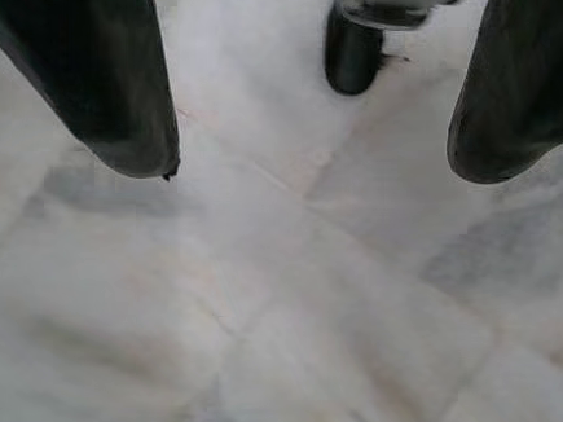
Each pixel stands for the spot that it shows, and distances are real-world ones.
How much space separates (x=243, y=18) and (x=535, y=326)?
1.742 feet

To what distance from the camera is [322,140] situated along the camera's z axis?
0.63 metres

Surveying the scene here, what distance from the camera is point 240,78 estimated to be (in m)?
0.63

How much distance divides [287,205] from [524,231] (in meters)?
0.30

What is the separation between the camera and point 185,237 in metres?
0.65

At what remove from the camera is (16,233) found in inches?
25.62

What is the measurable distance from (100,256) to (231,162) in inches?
7.94

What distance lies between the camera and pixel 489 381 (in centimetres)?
64.9

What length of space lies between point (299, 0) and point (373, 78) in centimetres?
12.9

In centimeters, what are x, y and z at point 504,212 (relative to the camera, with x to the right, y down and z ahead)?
(27.9, 0.2, 63.4)

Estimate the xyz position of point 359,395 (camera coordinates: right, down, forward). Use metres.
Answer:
(0.099, 0.236, 0.651)

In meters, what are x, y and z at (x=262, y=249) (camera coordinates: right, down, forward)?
(-0.024, 0.047, 0.644)

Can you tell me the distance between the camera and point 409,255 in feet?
2.10

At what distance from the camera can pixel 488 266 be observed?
2.096 ft

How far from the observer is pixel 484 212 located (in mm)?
635

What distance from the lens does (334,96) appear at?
24.80 inches

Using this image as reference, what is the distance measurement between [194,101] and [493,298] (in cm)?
44.8

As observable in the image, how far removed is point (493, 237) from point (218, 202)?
34.8 cm
